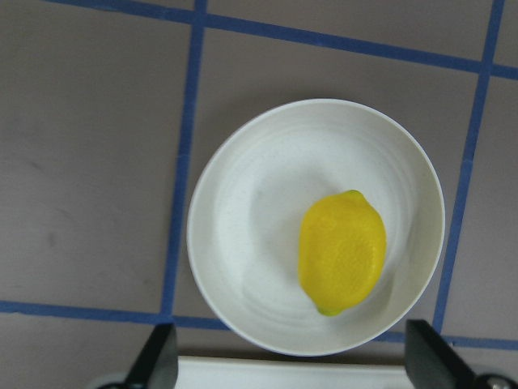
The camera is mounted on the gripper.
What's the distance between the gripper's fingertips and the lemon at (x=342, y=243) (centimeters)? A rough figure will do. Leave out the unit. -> 11
